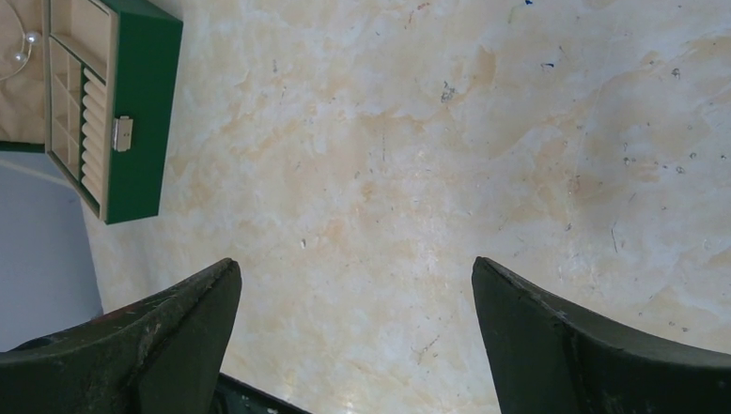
range delta the box at (x=128, y=95) minus the surface at (x=622, y=176) (millimetres) ... 195
shallower of the surface at (x=178, y=301) and the surface at (x=476, y=406) ... surface at (x=178, y=301)
the surface at (x=521, y=183) camera distance (millimetres) ... 225
